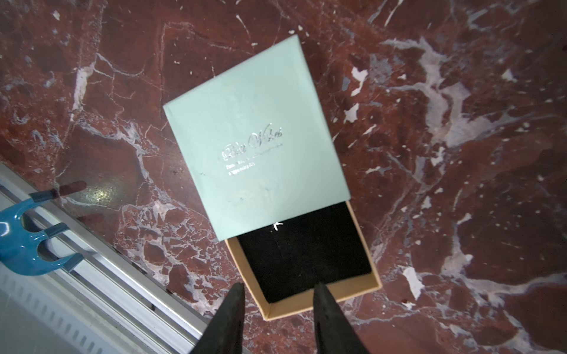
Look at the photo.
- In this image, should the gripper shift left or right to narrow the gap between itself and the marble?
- Right
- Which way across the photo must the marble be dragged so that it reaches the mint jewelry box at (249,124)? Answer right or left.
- Left
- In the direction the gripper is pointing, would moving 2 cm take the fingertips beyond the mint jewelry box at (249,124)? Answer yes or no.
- No
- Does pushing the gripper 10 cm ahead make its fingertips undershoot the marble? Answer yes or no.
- No
